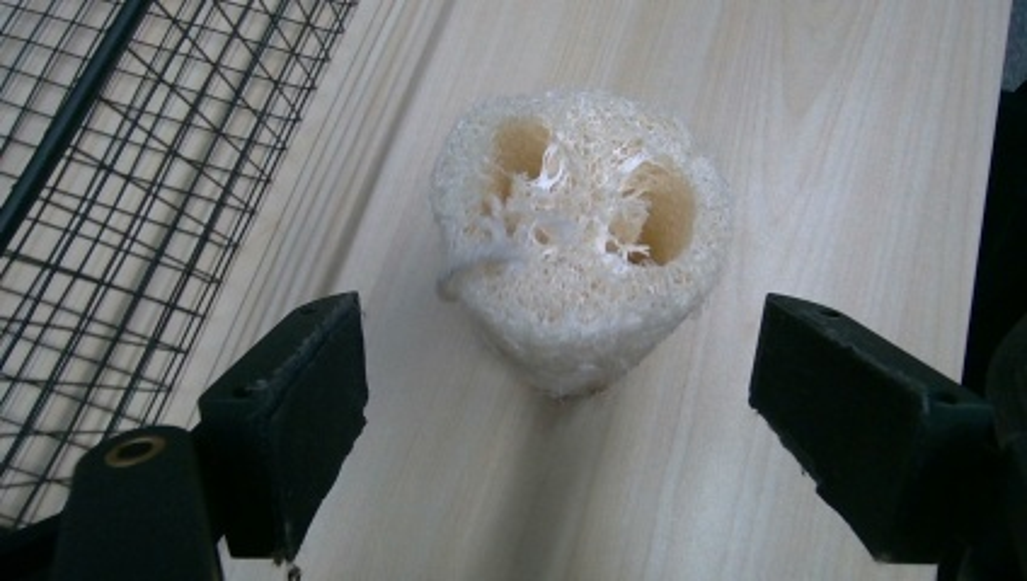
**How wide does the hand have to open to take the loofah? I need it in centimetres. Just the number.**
6.0

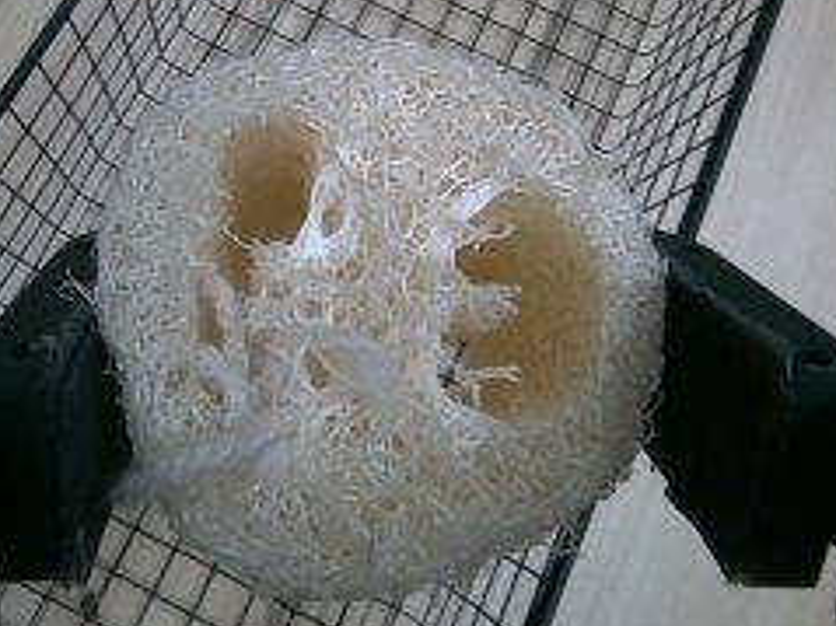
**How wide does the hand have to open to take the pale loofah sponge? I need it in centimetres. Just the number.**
5.3

